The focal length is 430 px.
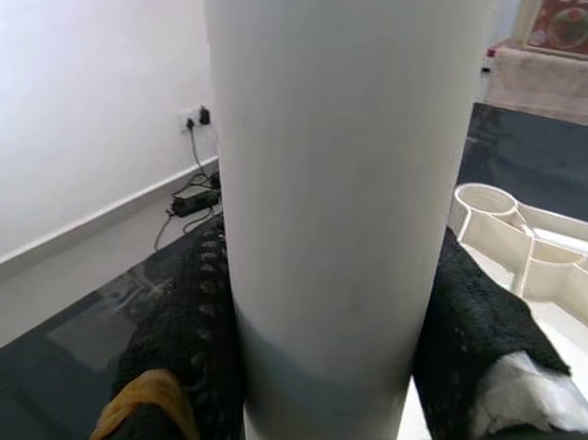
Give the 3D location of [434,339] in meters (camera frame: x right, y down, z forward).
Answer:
(0.022, 0.019, 0.069)

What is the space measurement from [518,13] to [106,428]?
1192mm

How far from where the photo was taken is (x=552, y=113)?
1.04 metres

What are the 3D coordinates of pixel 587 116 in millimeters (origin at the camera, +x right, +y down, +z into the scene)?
(667, -235, 1002)

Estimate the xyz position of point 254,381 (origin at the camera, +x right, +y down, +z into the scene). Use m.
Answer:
(-0.007, 0.027, 0.072)

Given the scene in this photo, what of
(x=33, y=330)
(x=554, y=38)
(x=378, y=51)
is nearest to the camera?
(x=378, y=51)

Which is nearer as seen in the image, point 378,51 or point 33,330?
point 378,51

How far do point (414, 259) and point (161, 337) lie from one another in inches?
1.46

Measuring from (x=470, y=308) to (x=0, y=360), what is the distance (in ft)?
1.00

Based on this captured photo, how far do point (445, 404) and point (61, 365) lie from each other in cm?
26.8

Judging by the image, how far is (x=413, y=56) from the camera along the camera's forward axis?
0.173 ft

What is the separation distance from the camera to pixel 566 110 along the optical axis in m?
1.02

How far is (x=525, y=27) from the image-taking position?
1.00 metres

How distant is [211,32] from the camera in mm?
56

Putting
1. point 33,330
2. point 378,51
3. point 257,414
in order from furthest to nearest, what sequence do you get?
point 33,330
point 257,414
point 378,51

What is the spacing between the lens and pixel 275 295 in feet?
0.20

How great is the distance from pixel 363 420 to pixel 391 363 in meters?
0.01

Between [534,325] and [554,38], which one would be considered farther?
[554,38]

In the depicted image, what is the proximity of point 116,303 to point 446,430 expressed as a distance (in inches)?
11.52

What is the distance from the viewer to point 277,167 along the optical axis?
0.05m

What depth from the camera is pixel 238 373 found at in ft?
0.23

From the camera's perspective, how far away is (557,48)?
38.80 inches
